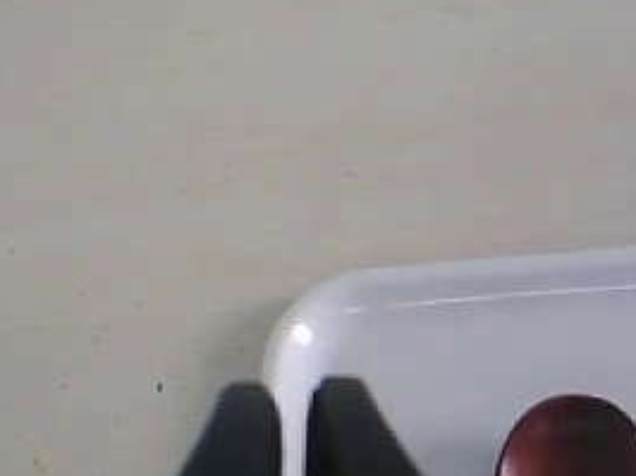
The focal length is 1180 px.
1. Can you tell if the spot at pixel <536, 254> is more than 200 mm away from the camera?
Yes.
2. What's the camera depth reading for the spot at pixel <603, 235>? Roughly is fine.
Somewhere near 388 mm.
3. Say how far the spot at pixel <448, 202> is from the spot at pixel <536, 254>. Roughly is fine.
Around 40 mm, point to point.
